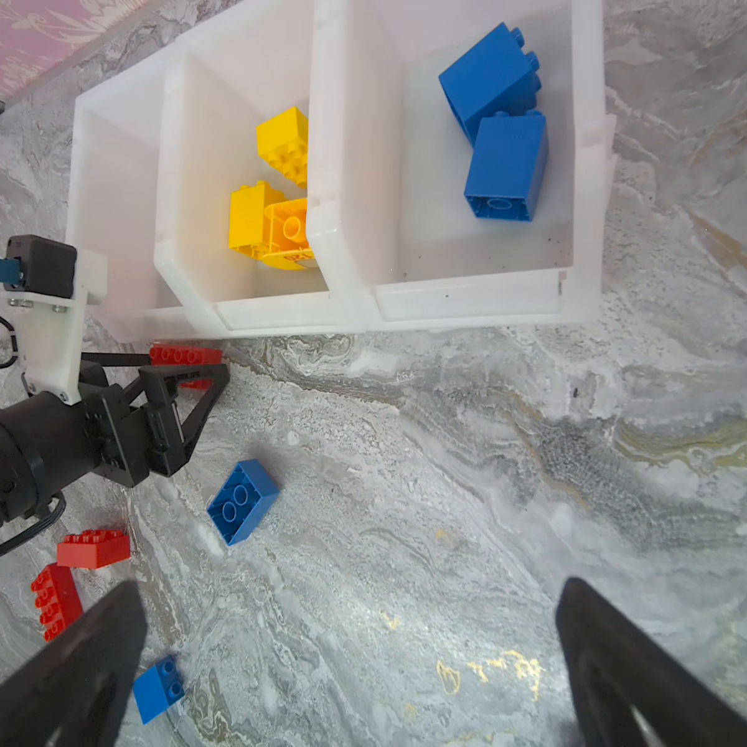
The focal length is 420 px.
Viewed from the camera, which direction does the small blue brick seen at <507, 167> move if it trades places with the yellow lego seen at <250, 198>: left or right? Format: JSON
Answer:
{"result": "left"}
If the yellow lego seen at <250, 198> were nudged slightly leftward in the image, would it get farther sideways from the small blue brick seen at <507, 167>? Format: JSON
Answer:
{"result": "yes"}
